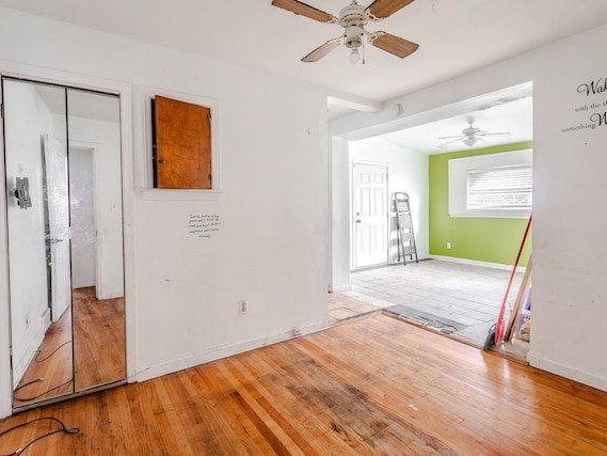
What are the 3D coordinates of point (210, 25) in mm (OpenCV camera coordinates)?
(-589, -1292, 2166)

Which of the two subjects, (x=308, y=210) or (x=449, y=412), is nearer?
(x=449, y=412)

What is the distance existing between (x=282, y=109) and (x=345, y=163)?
2026 mm

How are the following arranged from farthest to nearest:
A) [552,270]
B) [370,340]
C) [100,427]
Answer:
[370,340]
[552,270]
[100,427]

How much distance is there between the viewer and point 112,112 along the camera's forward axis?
2.33m

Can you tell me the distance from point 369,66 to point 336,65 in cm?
28

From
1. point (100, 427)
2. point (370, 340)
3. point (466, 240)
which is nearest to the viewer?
point (100, 427)

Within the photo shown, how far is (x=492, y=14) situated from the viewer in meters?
2.03

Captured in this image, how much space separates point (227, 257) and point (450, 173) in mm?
5904

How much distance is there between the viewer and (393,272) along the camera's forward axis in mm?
6184

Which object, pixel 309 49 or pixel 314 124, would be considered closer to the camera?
pixel 309 49

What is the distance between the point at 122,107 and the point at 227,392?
2.07 meters

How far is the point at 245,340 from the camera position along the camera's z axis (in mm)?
2925

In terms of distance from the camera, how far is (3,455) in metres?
1.74

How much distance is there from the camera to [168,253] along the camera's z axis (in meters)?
2.53

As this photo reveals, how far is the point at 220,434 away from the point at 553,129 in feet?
9.90

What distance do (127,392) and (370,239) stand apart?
5.07m

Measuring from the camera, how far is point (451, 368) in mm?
2561

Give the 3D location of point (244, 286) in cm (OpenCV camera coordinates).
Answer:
(-50, 50, 291)

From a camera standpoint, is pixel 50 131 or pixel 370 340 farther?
pixel 370 340

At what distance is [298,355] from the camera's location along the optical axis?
2850mm

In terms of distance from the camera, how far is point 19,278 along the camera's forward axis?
220 centimetres

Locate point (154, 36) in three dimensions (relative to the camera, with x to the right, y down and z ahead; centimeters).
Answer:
(-101, -130, 232)
